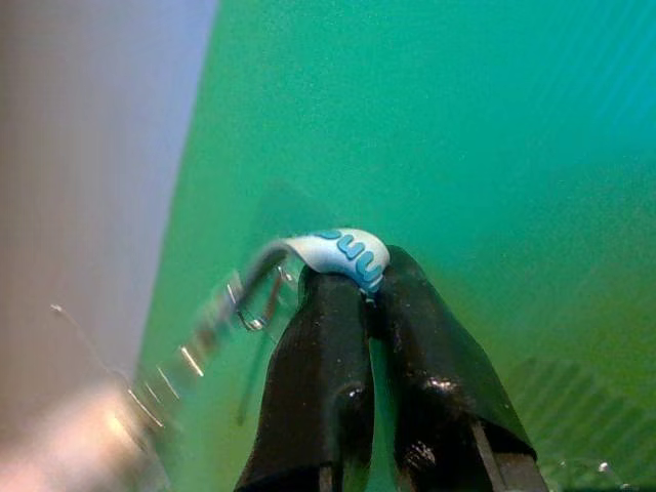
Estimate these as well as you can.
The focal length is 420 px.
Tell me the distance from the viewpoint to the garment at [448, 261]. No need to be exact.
No garment in this image
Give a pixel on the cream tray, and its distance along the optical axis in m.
Cream tray not visible
